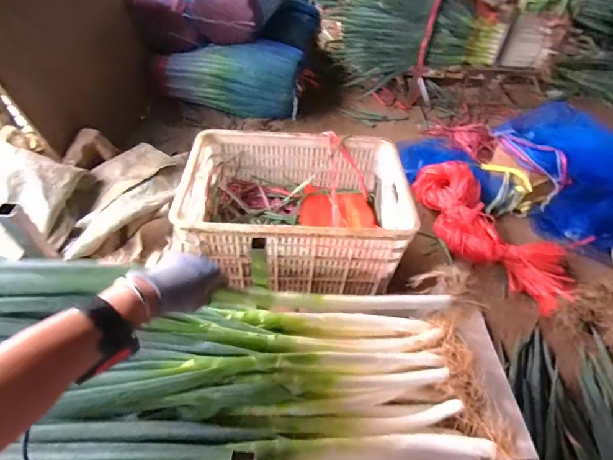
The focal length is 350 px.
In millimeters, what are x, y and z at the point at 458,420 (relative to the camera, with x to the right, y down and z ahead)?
(234, 293, 539)

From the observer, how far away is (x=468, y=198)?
114.8 cm

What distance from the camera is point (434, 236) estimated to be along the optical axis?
3.619 feet

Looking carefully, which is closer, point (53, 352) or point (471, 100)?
point (53, 352)

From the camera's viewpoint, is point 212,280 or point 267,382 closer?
point 212,280

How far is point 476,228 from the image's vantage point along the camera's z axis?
1.052m

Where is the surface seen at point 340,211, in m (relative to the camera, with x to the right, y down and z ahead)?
(0.094, -0.050, 0.980)

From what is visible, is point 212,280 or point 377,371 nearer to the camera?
point 212,280

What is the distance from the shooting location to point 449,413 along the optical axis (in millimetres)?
535

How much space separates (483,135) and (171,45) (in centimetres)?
130.1

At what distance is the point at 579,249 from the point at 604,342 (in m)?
0.339

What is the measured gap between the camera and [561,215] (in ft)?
3.691

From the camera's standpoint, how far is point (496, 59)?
150.5 cm

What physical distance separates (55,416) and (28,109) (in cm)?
110.1

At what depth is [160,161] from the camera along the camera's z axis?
1.115 meters

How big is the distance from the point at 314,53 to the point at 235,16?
1.728ft

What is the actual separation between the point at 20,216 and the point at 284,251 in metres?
0.459

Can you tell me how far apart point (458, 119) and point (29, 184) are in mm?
1588

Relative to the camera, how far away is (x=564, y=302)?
2.964 ft

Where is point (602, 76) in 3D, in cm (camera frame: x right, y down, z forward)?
(153.9, -79.6, 183.4)

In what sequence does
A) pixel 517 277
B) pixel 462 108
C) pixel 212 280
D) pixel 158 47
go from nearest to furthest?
pixel 212 280, pixel 517 277, pixel 158 47, pixel 462 108

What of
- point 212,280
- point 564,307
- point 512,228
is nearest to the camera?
point 212,280

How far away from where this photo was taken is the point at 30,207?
0.897 metres
